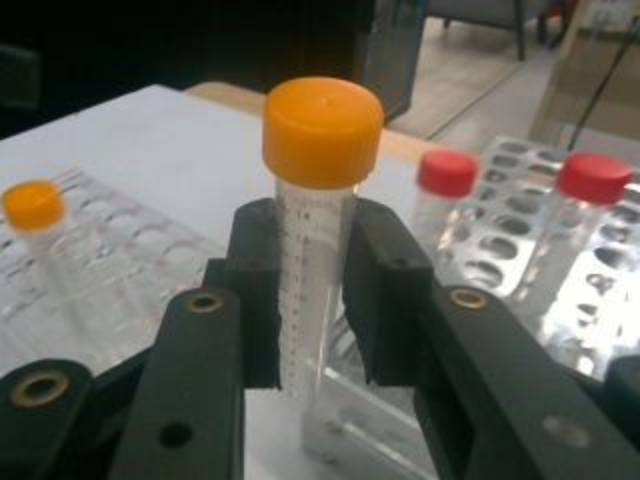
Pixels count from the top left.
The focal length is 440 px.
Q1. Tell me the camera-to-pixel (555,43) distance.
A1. Approximately 353.5 centimetres

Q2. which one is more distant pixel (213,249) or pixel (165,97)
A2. Pixel (165,97)

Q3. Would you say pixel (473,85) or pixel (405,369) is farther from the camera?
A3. Pixel (473,85)

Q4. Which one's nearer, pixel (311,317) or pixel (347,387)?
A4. Pixel (311,317)

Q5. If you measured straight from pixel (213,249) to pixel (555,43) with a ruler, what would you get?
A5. Approximately 410.5 centimetres

